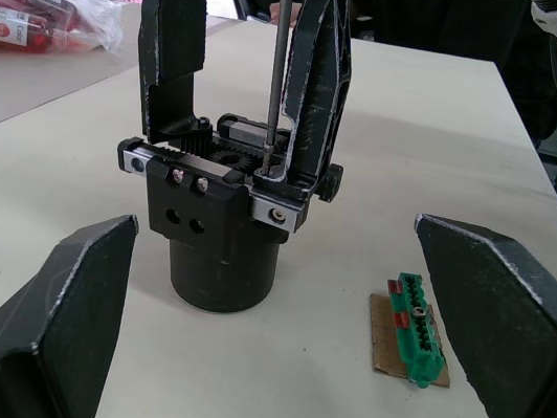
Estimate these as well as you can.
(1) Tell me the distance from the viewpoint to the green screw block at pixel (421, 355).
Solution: It's 0.142 metres away.
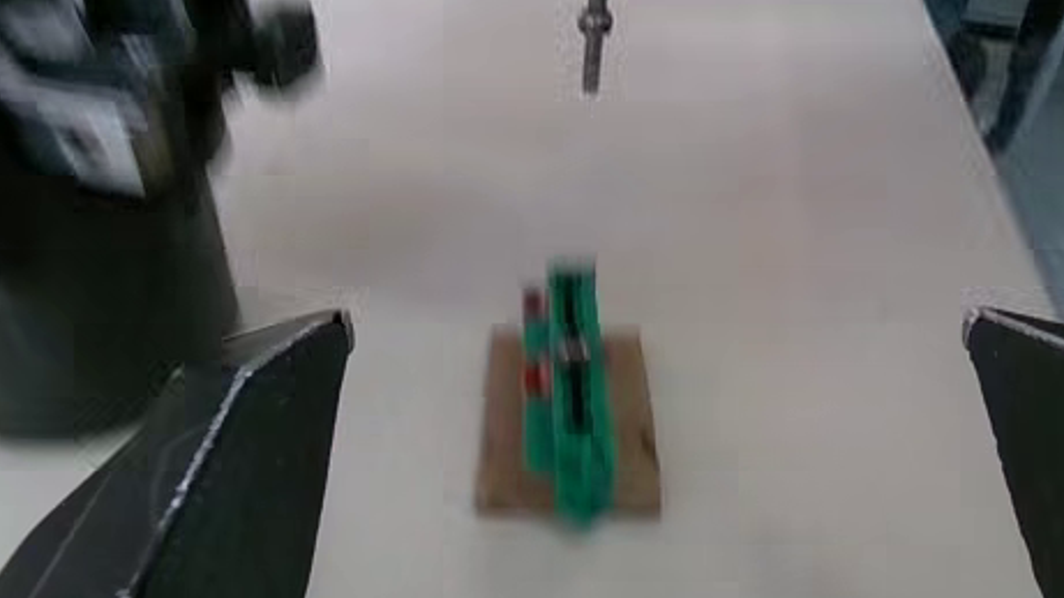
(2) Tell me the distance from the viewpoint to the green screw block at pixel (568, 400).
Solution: It's 0.140 metres away.
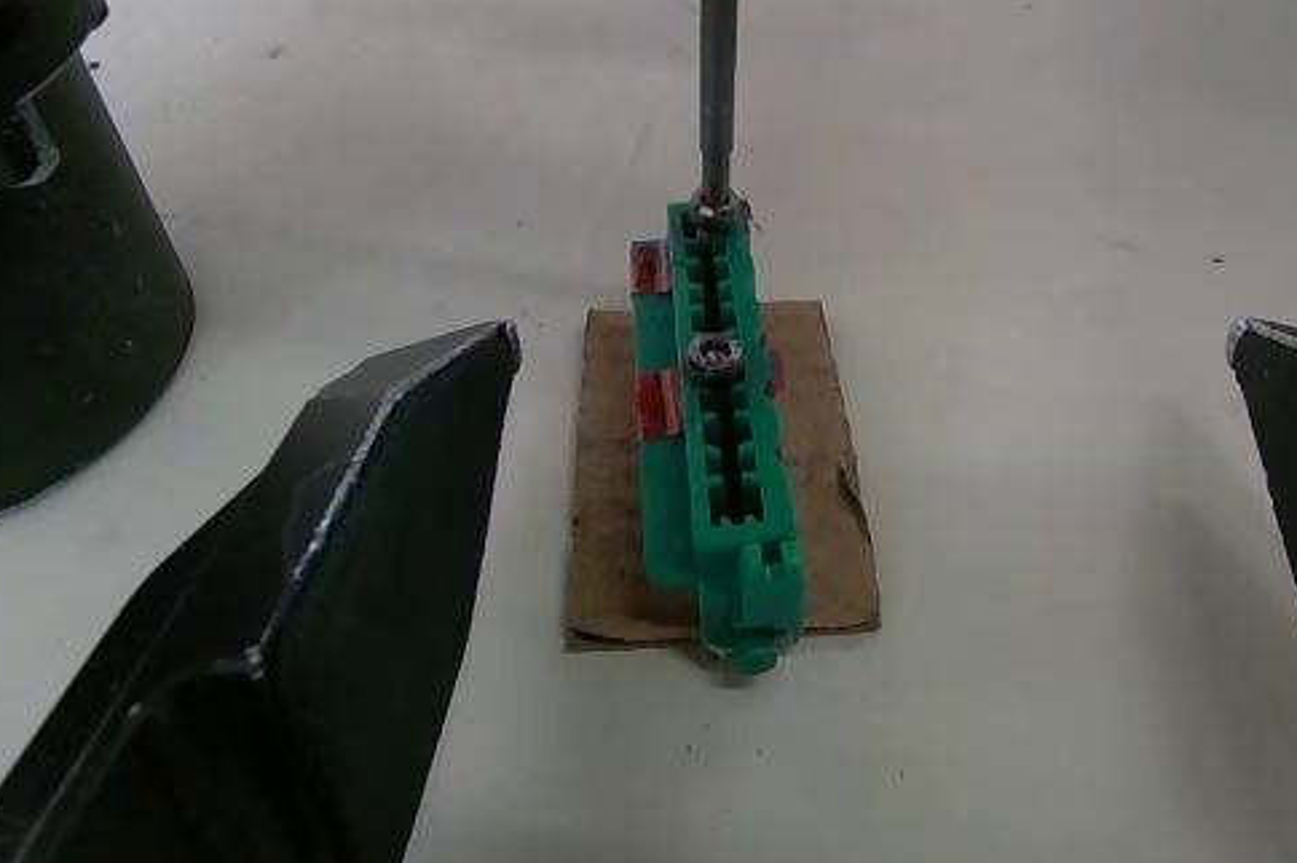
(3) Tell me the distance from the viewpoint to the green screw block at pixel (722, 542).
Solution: It's 0.082 metres away.
